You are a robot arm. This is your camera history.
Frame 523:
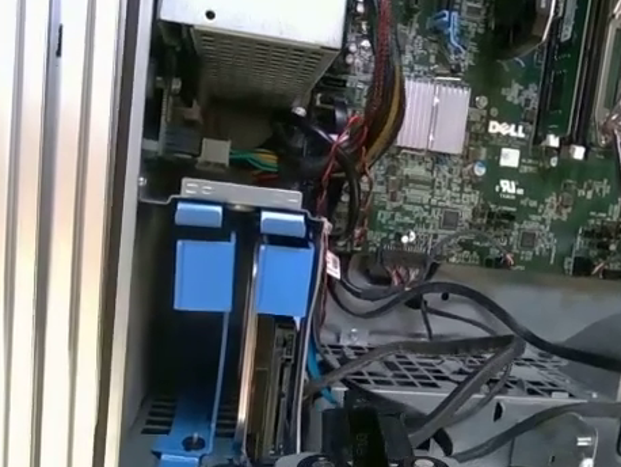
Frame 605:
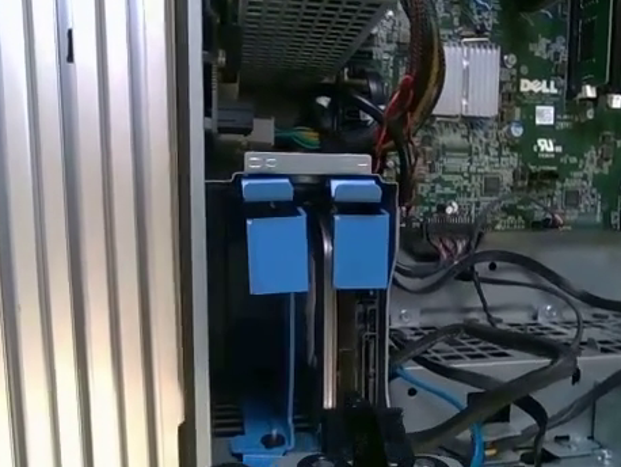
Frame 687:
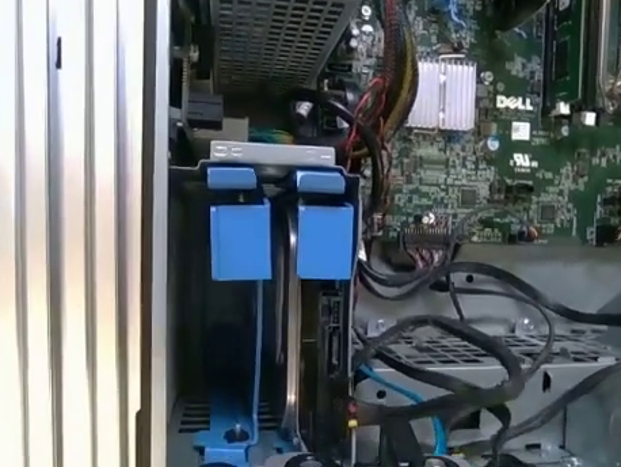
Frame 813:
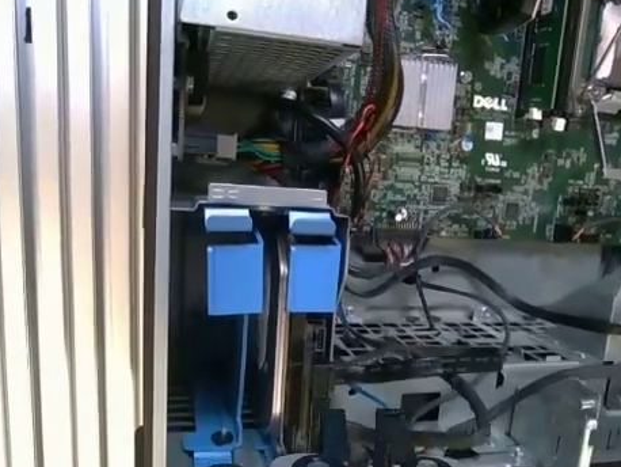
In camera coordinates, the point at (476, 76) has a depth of 356 mm.
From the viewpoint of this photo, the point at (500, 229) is 359 mm away.
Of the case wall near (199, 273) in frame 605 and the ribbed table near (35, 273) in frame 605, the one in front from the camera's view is the case wall.
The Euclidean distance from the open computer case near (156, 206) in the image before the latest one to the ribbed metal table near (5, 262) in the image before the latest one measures 202 mm.
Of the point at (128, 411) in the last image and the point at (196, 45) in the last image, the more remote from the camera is the point at (128, 411) in the last image.
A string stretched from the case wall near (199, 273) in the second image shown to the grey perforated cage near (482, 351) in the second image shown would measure 180 mm.
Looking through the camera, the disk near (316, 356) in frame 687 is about 198 mm away.
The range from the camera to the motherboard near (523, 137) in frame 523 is 356 mm.
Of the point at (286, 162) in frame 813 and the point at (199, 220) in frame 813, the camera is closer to the point at (199, 220) in frame 813.
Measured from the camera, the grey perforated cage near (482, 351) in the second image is 286 mm away.
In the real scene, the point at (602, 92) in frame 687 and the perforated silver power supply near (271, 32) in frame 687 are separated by 255 mm, point to point.
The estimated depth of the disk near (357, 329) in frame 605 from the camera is 196 mm.
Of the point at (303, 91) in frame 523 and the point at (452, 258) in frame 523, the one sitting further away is the point at (452, 258) in frame 523.
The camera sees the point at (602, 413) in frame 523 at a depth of 258 mm.
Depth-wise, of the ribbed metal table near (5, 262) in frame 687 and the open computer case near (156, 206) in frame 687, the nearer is the open computer case.
